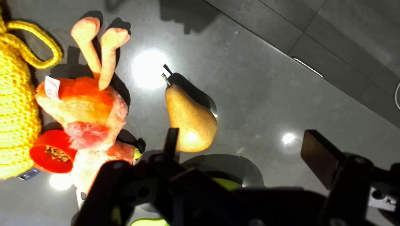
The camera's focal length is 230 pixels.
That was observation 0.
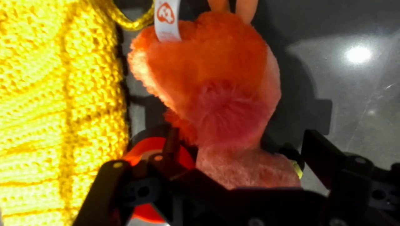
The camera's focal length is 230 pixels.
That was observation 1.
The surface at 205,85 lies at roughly 13.4 cm from the camera.
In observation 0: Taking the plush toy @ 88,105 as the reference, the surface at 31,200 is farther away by 11.7 cm.
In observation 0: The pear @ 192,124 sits 29.9 cm from the camera.
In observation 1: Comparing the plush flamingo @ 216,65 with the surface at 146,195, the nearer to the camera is the surface at 146,195.
